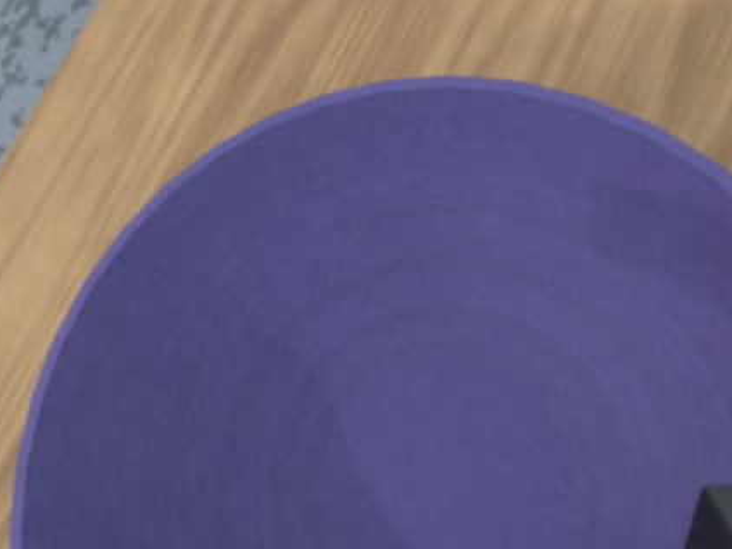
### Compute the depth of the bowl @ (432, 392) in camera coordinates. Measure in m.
Looks like 0.21m.

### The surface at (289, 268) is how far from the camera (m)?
The camera is 0.21m from the surface at (289, 268).

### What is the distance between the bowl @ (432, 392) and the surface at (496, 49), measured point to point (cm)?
Estimated: 11cm.

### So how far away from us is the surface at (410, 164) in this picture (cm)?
Roughly 19cm.

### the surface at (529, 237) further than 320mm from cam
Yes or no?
no

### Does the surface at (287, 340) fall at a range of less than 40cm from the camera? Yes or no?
yes

